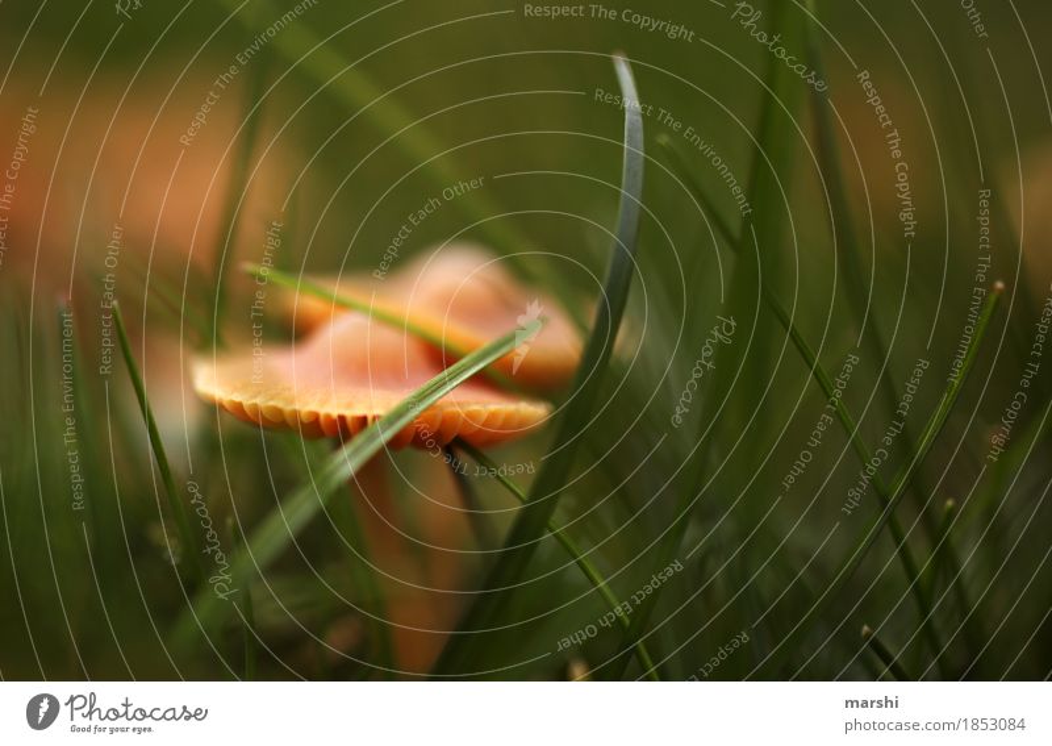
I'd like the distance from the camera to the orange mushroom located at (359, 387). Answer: Roughly 15.6 centimetres
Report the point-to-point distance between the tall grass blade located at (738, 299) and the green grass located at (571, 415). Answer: Roughly 2.3 centimetres
